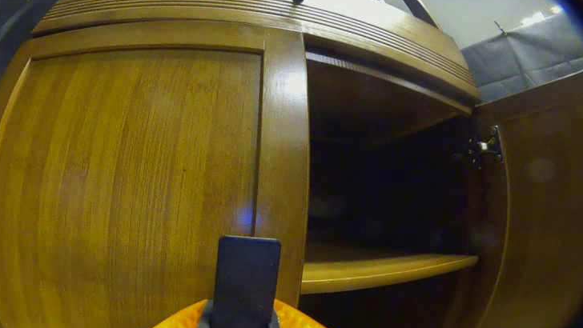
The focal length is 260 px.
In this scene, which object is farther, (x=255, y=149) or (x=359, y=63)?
(x=359, y=63)

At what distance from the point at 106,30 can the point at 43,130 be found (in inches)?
4.46

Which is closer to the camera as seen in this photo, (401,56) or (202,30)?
(202,30)

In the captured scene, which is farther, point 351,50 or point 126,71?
point 351,50

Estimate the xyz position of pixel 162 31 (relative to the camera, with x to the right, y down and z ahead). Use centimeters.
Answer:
(-9.9, -12.9, 16.7)

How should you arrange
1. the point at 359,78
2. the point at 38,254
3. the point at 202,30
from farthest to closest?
1. the point at 359,78
2. the point at 202,30
3. the point at 38,254

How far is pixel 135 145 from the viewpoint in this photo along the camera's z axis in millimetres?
147

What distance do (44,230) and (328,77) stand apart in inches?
11.86

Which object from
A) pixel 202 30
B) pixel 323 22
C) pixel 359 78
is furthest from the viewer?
pixel 359 78

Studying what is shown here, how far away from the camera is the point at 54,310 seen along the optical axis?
0.311 ft

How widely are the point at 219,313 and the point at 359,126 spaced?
39.3cm

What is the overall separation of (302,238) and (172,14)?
240mm

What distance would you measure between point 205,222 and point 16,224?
15.2 cm

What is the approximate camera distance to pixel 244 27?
0.192m

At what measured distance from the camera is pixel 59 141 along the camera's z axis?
12.7 centimetres

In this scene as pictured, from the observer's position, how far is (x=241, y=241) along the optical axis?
121 millimetres

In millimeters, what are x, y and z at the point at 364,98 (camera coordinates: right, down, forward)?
(96, -93, 308)

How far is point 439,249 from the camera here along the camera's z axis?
1.118 feet

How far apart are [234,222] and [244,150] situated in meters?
0.056

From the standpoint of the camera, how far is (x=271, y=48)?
0.636 feet

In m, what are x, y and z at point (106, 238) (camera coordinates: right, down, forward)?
(-0.118, 0.054, 0.127)

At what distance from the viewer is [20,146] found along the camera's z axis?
4.40 inches

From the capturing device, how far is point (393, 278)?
23.8 cm
